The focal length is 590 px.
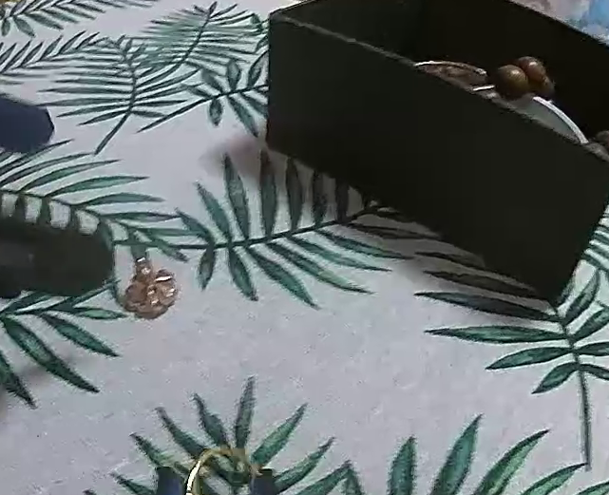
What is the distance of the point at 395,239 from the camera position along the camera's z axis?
20.0cm

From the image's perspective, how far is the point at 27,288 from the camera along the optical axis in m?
0.12

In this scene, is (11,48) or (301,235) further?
(11,48)

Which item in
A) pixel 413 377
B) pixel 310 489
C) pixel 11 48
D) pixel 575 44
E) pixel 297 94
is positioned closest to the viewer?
pixel 310 489

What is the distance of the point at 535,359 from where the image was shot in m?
0.17

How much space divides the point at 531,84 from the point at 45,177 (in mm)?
191

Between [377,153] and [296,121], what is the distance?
0.114ft

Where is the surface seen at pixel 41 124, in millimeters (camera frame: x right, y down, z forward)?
(-86, -44, 180)

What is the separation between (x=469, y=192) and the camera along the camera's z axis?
0.611 feet

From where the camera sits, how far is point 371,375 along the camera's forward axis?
0.511ft

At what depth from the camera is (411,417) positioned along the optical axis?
5.78 inches

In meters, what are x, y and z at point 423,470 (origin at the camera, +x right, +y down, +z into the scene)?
(0.031, 0.054, 0.136)

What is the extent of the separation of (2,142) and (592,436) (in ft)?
0.67

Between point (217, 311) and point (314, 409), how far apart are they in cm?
4.2

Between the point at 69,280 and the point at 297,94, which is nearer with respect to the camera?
the point at 69,280

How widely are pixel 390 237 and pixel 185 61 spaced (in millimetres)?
160

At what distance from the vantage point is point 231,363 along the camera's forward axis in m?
0.15

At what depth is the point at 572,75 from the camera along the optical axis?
25.1cm

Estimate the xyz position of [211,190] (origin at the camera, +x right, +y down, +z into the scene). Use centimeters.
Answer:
(-3.3, -2.1, 20.9)

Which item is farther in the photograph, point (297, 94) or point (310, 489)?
point (297, 94)

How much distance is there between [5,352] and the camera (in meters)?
0.15

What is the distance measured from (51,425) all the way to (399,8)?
0.24 meters

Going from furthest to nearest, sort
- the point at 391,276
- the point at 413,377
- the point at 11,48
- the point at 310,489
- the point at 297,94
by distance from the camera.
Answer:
the point at 11,48 → the point at 297,94 → the point at 391,276 → the point at 413,377 → the point at 310,489
